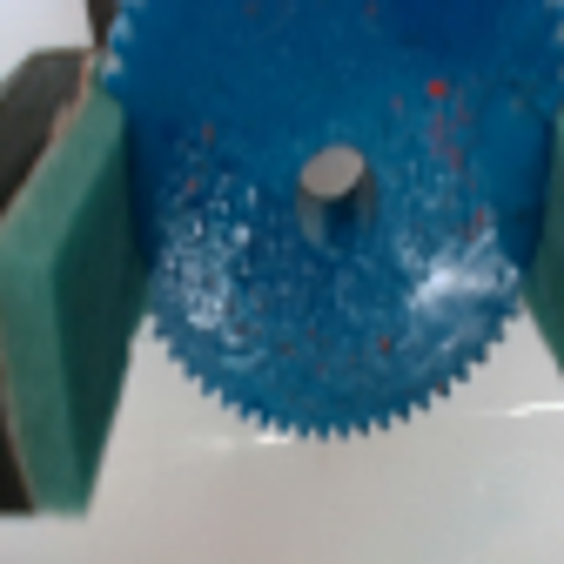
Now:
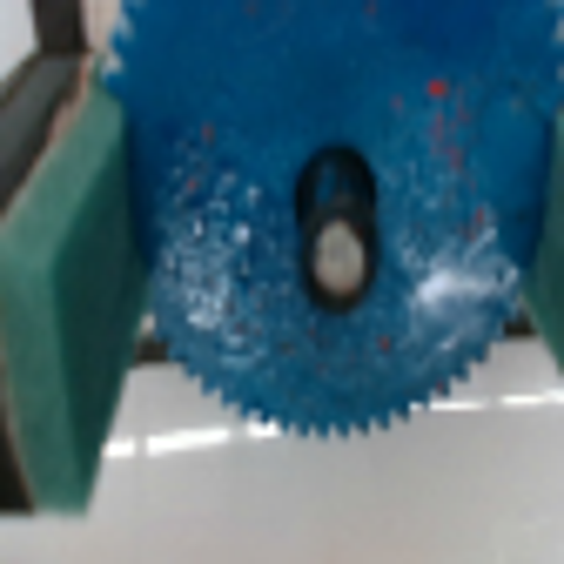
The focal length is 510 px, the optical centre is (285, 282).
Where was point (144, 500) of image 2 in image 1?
[171, 514]
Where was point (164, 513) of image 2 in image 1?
[191, 527]
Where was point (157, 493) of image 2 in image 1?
[184, 507]
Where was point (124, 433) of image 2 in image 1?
[149, 447]
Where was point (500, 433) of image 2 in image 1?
[524, 435]
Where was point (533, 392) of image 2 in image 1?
[556, 395]
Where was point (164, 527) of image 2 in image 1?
[191, 541]
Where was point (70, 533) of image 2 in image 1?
[93, 551]
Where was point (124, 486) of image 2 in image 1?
[150, 502]
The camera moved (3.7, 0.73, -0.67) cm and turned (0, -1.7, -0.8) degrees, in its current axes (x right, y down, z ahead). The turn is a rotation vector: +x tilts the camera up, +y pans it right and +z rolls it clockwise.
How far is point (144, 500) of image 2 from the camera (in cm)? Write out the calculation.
In image 1: (171, 514)
Lens distortion: too large to triangulate
Estimated depth: about 44.3 cm
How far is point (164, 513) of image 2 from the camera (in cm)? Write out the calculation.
In image 1: (191, 527)
Lens distortion: too large to triangulate
Estimated depth: about 44.5 cm
